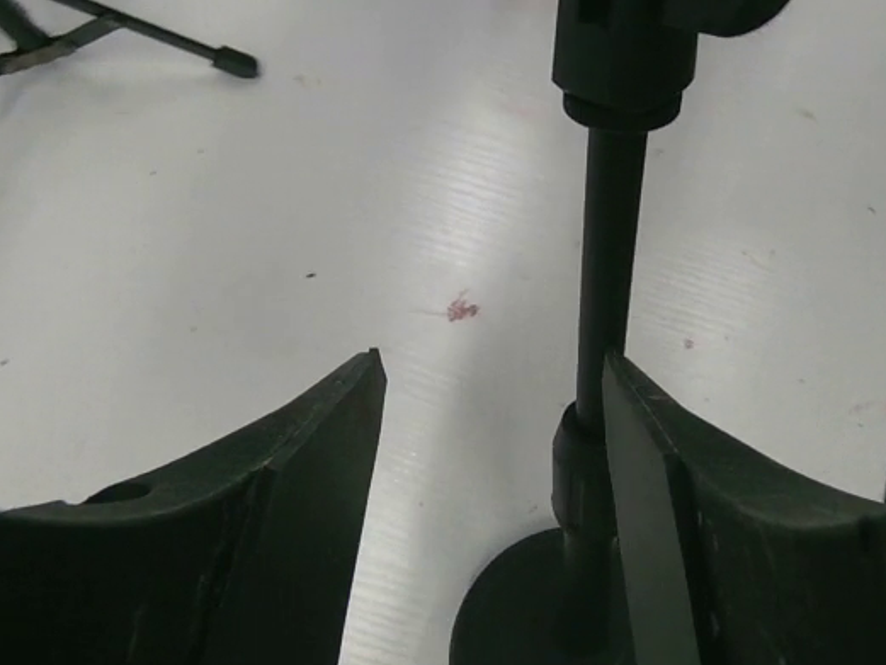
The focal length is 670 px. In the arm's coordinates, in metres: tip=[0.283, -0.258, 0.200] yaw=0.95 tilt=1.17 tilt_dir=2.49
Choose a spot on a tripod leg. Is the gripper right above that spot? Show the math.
Tripod leg: at (228, 60)
Going straight down, the gripper lands at: (481, 436)
Offset right in the image ≈ -0.133 m
Offset up in the image ≈ 0.188 m
Image right, in the arm's axes = (cos(yaw), sin(yaw)) = (cos(0.95), sin(0.95)) = (0.582, 0.813)
Image up, in the arm's axes = (-sin(yaw), cos(yaw)) = (-0.813, 0.582)
Move = offset right * image right + offset up * image up = -0.133 * (0.582, 0.813) + 0.188 * (-0.813, 0.582) = (-0.230, 0.001) m
New position = tip + move = (0.283, -0.258) + (-0.230, 0.001) = (0.053, -0.257) m
Length of the move = sqrt((-0.230)^2 + 0.001^2) = 0.230 m
Lined up (within 0.02 m)? 0.230 >= 0.02, so no
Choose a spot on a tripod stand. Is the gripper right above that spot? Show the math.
Tripod stand: at (4, 17)
Going straight down, the gripper lands at: (481, 436)
Offset right in the image ≈ -0.221 m
Offset up in the image ≈ 0.182 m
Image right, in the arm's axes = (cos(yaw), sin(yaw)) = (cos(0.95), sin(0.95)) = (0.582, 0.813)
Image up, in the arm's axes = (-sin(yaw), cos(yaw)) = (-0.813, 0.582)
Move = offset right * image right + offset up * image up = -0.221 * (0.582, 0.813) + 0.182 * (-0.813, 0.582) = (-0.277, -0.074) m
New position = tip + move = (0.283, -0.258) + (-0.277, -0.074) = (0.006, -0.332) m
Length of the move = sqrt((-0.277)^2 + (-0.074)^2) = 0.287 m
Lined up (within 0.02 m)? 0.287 >= 0.02, so no
